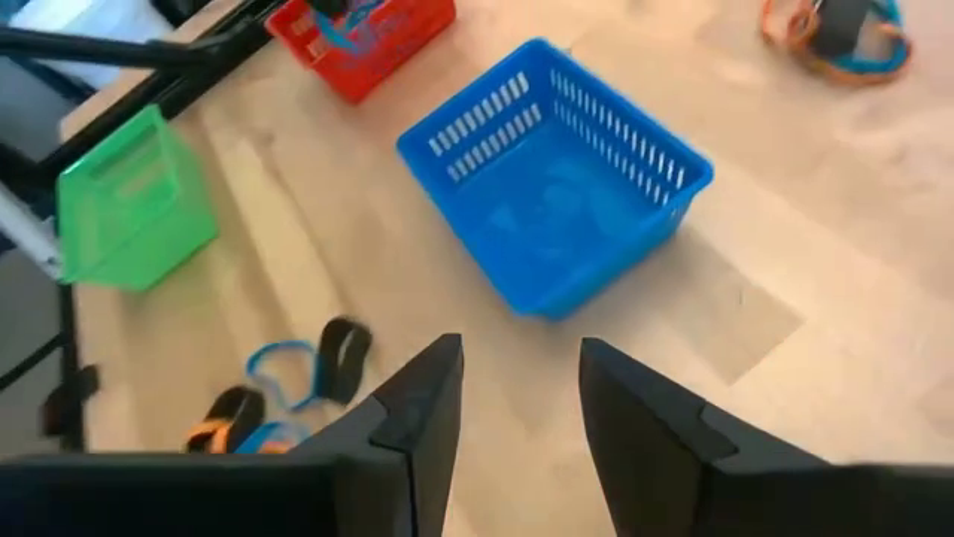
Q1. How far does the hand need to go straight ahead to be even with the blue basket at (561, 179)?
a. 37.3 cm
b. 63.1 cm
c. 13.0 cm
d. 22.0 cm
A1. d. 22.0 cm

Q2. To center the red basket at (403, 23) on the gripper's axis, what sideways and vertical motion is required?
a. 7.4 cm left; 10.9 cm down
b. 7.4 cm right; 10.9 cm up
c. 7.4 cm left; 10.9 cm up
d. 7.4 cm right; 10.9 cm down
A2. c. 7.4 cm left; 10.9 cm up

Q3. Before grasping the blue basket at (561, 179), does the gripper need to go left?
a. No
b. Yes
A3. a. No

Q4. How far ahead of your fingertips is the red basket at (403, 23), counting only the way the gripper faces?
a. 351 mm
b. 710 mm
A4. a. 351 mm

